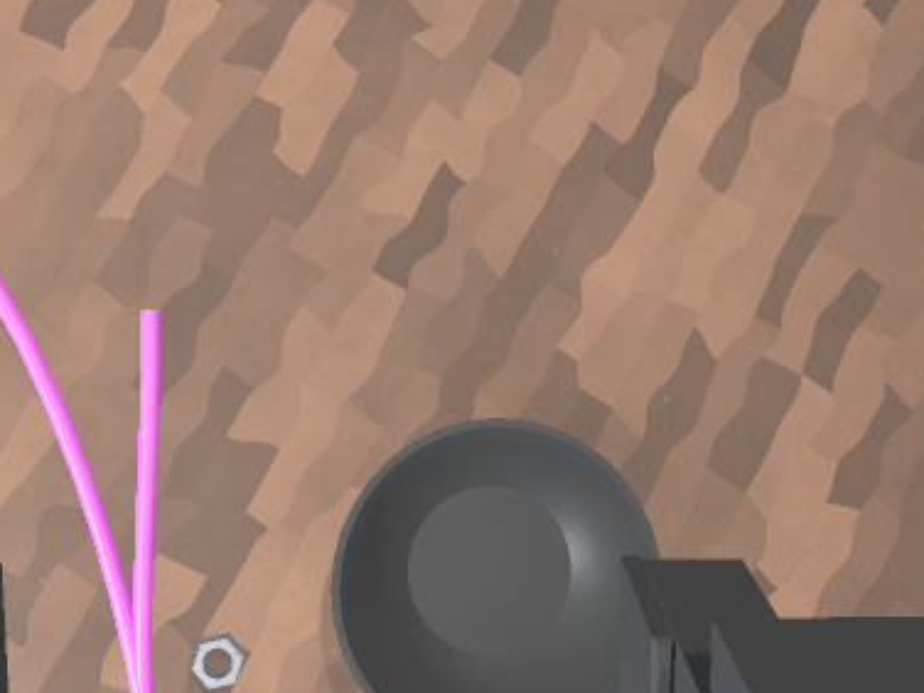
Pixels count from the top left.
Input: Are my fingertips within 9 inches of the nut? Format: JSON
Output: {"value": false}
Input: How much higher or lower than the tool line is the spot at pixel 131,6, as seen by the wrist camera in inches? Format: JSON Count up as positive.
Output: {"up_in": 3.1}
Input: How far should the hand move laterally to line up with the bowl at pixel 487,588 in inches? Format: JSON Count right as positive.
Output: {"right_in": 1.3}
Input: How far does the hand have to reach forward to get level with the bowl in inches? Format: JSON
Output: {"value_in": 11.8}
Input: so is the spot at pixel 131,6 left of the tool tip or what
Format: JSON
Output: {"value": true}
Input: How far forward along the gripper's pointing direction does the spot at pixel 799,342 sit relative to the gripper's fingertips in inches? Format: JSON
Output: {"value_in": 13.0}
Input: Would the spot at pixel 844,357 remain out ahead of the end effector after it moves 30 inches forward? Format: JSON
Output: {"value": false}
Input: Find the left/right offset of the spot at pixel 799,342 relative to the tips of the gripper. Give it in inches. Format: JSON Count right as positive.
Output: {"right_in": 6.1}
